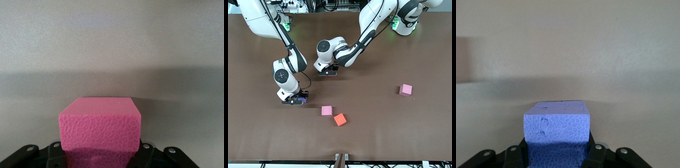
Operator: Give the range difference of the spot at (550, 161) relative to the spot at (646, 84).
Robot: About -6.2cm.
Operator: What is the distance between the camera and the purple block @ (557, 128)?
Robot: About 11.8cm.
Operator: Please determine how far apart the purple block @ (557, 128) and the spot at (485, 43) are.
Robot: About 15.2cm.
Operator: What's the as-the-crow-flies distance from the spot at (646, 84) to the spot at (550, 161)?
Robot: About 15.4cm.
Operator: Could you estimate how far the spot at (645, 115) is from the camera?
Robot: About 18.6cm.
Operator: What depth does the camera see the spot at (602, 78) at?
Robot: About 18.3cm.
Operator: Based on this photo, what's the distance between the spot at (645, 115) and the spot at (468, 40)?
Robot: About 26.1cm.
